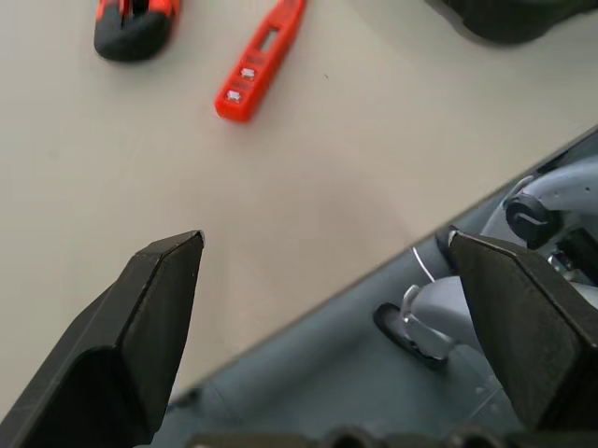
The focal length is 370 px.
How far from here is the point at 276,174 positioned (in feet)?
0.547

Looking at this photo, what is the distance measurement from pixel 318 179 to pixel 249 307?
0.063 meters

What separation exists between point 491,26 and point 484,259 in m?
0.140

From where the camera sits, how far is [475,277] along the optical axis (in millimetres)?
91

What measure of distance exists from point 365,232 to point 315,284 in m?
0.031

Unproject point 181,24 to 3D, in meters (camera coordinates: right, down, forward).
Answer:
(-0.062, -0.105, 0.191)

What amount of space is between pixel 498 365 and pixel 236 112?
5.42 inches

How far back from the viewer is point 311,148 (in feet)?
0.557

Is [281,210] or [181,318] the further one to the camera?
[281,210]

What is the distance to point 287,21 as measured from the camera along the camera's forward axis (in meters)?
0.180

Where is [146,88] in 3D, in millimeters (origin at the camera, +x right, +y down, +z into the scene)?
(-76, -68, 180)

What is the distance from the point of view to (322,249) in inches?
6.20

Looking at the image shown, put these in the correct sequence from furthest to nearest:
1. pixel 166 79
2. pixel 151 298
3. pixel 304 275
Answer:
pixel 166 79, pixel 304 275, pixel 151 298

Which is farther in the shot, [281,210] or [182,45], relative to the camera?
[182,45]

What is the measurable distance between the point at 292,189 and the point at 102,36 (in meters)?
0.117

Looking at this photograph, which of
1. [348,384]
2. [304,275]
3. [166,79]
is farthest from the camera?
[348,384]

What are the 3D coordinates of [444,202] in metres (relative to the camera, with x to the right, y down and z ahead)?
(0.064, -0.010, 0.163)

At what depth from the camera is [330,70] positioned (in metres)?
0.181

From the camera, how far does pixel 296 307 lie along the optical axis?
0.151 m

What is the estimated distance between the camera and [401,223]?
0.161 m

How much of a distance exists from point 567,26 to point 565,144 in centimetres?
6.4

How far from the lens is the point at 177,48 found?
0.187m

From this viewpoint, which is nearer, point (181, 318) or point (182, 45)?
point (181, 318)
